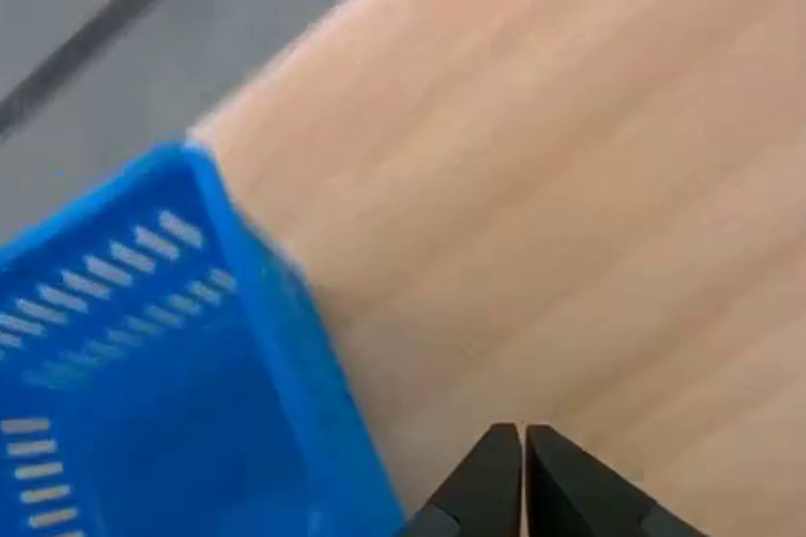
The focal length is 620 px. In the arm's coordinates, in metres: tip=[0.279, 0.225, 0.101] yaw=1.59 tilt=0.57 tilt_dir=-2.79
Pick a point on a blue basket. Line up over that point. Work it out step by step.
Blue basket: pixel (81, 451)
Spot straight below the gripper: (550, 453)
Error right in the image ≈ -0.150 m
Error up in the image ≈ 0.001 m
Image right, in the arm's axes = (cos(yaw), sin(yaw)) = (cos(1.59), sin(1.59)) = (-0.019, 1.000)
Image up, in the arm's axes = (-sin(yaw), cos(yaw)) = (-1.000, -0.019)
Move = error right × image right + error up × image up = -0.150 × (-0.019, 1.000) + 0.001 × (-1.000, -0.019) = (0.002, -0.150) m
Goal = tip + move = (0.279, 0.225) + (0.002, -0.150) = (0.281, 0.075) m
Length of the move = √(0.002² + (-0.150)²) = 0.150 m
Already lined up (within 0.02 m)? 0.150 ≥ 0.02, so no
